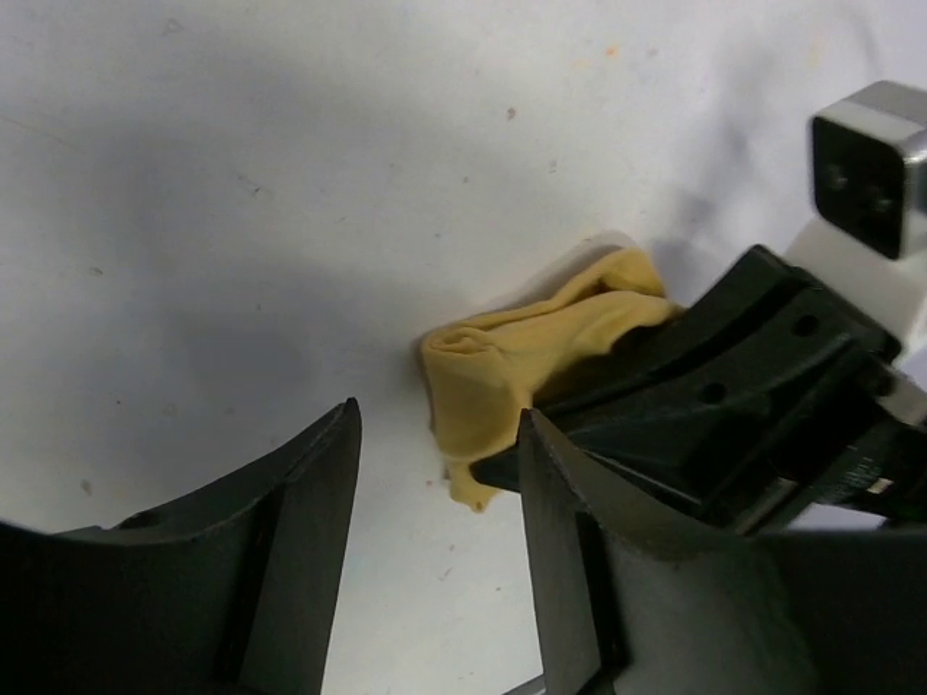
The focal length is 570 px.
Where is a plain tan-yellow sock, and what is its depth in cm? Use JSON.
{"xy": [490, 361], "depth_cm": 17.2}
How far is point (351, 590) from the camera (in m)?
0.203
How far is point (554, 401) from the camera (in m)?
0.193
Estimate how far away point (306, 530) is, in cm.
9.8
